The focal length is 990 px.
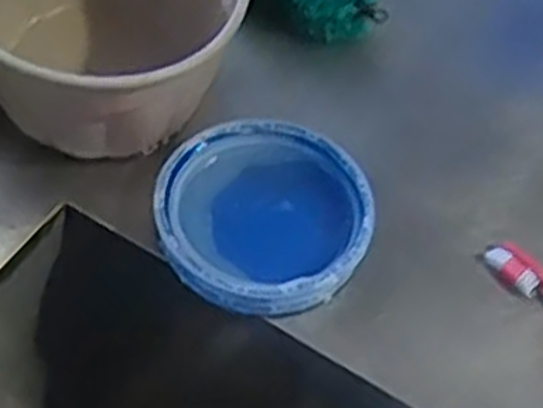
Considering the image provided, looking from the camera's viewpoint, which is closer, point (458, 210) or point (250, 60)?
point (458, 210)

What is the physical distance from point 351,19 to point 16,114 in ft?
0.759

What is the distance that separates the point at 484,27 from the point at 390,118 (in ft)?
1.222

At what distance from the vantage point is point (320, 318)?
0.550 meters

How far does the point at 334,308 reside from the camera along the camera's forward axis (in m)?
0.558

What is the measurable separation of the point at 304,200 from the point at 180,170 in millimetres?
77

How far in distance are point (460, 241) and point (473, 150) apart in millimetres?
74

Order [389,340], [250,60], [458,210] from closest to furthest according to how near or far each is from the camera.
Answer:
1. [389,340]
2. [458,210]
3. [250,60]

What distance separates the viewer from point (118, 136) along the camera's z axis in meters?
0.569

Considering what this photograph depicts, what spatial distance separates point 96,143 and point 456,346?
23.5 centimetres

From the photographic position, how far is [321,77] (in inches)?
26.42

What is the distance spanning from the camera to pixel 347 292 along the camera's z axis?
1.868 feet

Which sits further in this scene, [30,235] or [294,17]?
[294,17]

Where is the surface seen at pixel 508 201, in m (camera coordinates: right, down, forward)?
(0.144, -0.001, 0.615)

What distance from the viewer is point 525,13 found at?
98.3 cm

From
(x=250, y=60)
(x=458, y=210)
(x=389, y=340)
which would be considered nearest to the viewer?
(x=389, y=340)

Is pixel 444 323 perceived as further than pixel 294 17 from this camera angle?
No

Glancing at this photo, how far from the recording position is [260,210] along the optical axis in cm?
58.4

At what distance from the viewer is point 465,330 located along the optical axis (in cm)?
55.8

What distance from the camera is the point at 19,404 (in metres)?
0.654

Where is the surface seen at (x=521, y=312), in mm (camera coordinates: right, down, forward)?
(142, 62, 574)

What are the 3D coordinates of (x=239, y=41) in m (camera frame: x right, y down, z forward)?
(-0.022, -0.111, 0.684)

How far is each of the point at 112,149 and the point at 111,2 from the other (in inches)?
4.75
